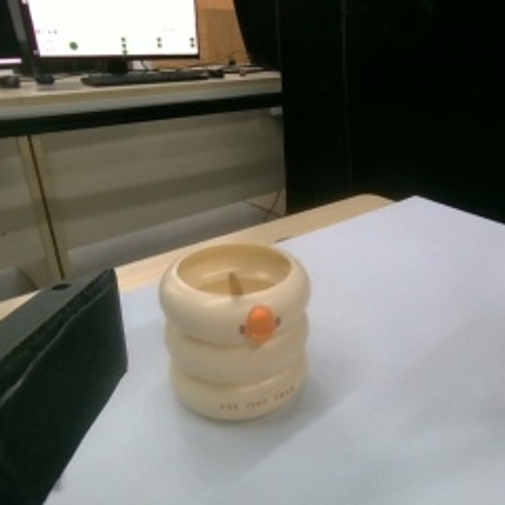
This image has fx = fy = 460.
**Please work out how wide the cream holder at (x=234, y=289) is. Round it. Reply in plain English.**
I'd put it at 10 cm.

